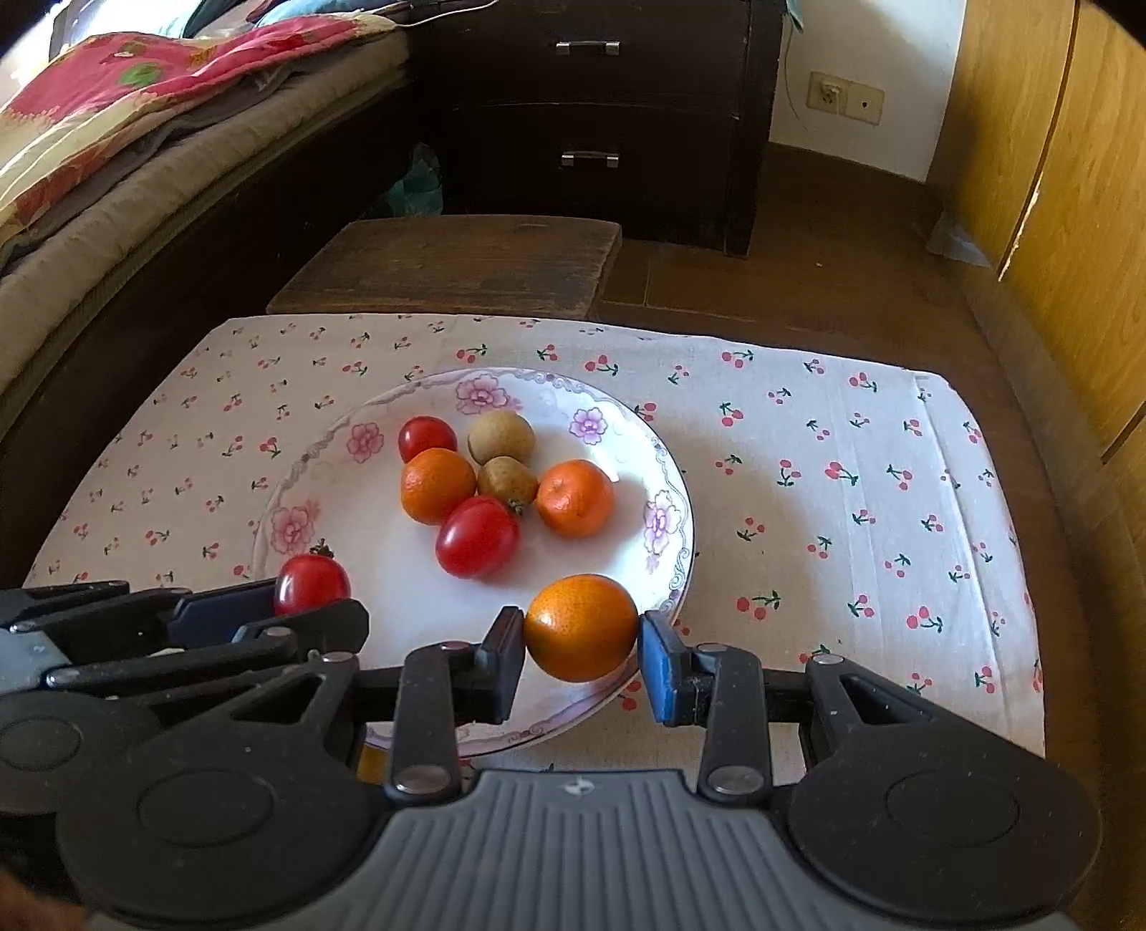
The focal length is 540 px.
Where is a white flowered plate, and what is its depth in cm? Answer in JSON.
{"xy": [340, 493], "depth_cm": 24.1}
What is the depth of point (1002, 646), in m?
0.185
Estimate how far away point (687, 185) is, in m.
0.749
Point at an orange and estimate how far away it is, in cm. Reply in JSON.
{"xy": [582, 621], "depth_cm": 13.2}
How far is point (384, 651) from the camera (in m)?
0.203
